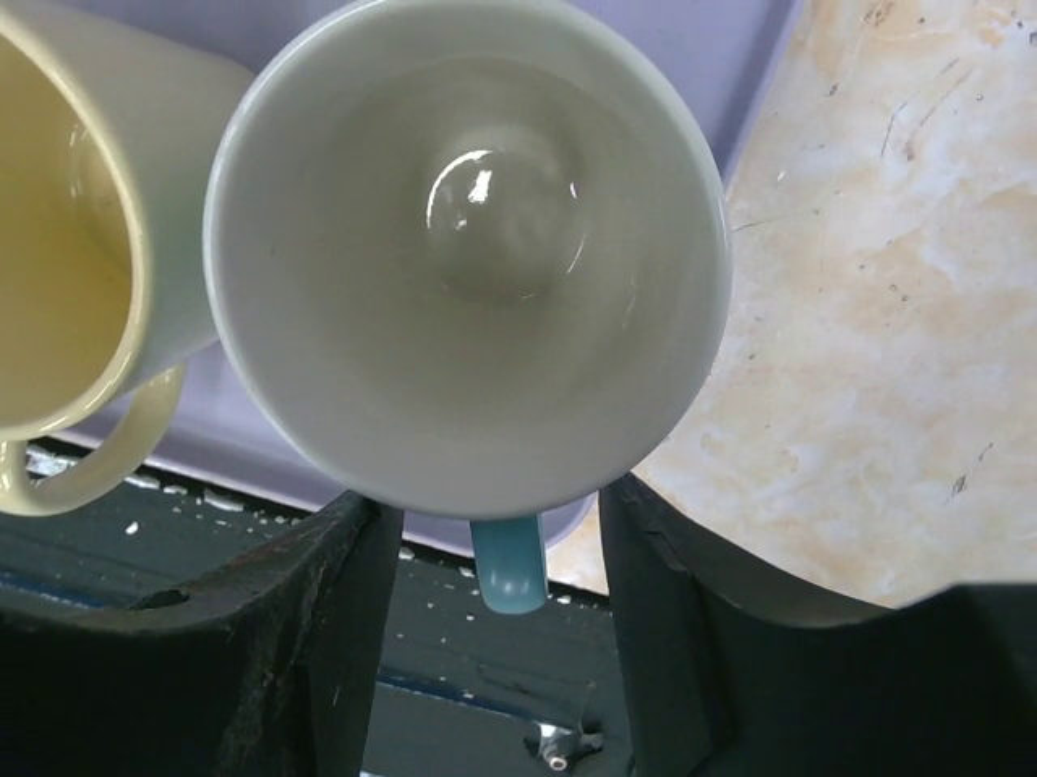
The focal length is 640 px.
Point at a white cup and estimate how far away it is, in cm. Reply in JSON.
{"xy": [470, 263], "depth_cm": 18.0}
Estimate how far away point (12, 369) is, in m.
0.133
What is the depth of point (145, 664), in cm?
4.5
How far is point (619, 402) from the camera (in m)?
0.113
